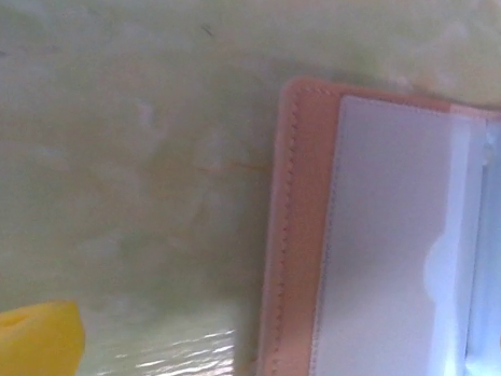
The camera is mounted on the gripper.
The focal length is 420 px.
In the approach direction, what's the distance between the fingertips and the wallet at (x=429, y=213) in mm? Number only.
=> 41
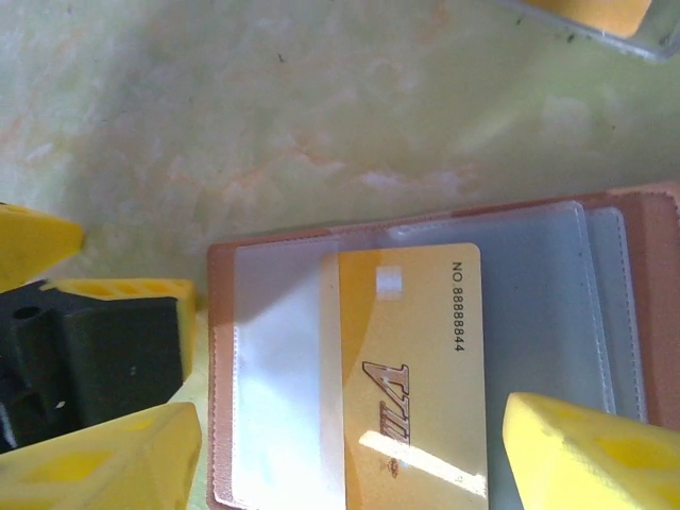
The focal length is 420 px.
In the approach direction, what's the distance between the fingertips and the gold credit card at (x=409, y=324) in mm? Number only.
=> 35
